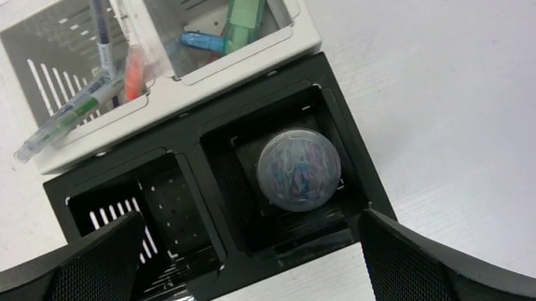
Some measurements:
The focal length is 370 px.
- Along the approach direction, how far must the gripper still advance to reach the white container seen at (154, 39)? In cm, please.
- About 11.1 centimeters.
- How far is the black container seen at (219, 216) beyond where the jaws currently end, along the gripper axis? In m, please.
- Roughly 0.033 meters ahead of the tips.
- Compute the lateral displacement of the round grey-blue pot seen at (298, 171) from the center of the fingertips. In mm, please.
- 32 millimeters right or so.
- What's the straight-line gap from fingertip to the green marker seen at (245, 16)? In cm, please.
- I estimate 17.6 centimeters.
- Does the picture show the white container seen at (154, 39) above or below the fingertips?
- The white container seen at (154, 39) appears above the fingertips in the picture.
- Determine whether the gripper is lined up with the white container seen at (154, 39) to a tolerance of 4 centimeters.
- nope
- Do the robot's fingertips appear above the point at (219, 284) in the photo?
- Yep.
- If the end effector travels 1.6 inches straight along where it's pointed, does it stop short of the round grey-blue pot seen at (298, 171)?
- yep
